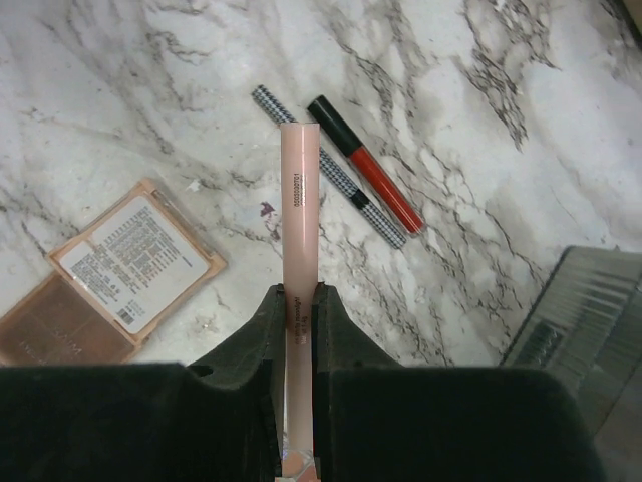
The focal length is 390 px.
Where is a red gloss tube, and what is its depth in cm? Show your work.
Location: (339, 133)
Endpoints: (314, 101), (420, 229)
Apparent size = sqrt((420 - 314)**2 + (229 - 101)**2) = 166 px
Actual size ~ 10.0 cm
Depth = focal length * actual size / apparent size = 390 * 10.0 / 166 = 23.5 cm
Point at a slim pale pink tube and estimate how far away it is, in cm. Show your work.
Location: (299, 138)
Endpoints: (299, 124), (299, 450)
Apparent size = 450 - 124 = 326 px
Actual size ~ 11.6 cm
Depth = focal length * actual size / apparent size = 390 * 11.6 / 326 = 13.9 cm
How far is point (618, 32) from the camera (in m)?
0.257
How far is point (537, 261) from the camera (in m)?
0.269
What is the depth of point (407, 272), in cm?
26.0
